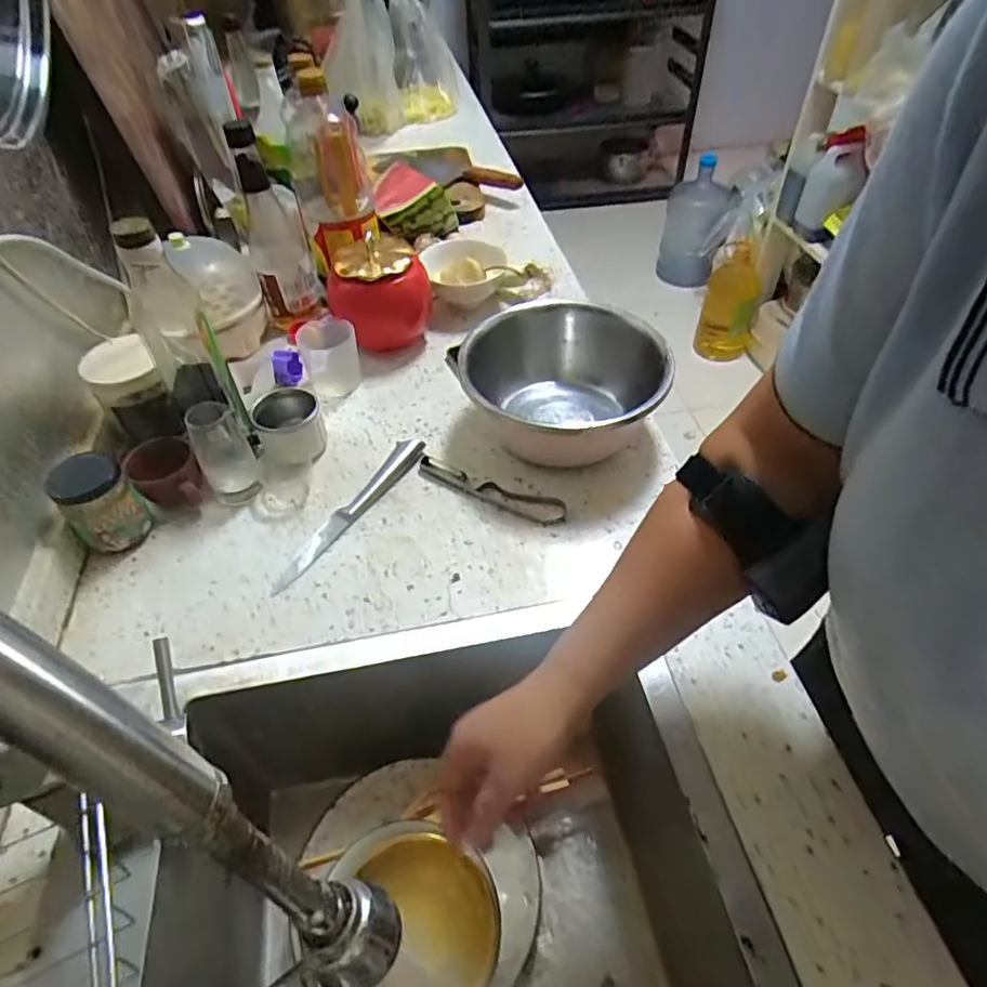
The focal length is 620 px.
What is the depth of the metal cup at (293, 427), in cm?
66.5
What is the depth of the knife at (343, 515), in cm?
61.8
